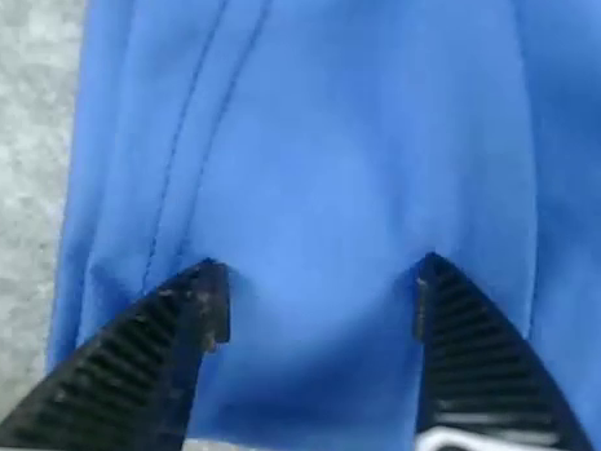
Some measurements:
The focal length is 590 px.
(1) Could you figure out which of point [224, 443] and point [353, 93] is farther away?
Solution: point [224, 443]
(2) Point [401, 209] — depth, in millimetres? Leave out the unit.
Solution: 115
(3) Between point [224, 443] and point [401, 209], how far is it, in millimetres? Leave out the unit.
Solution: 72
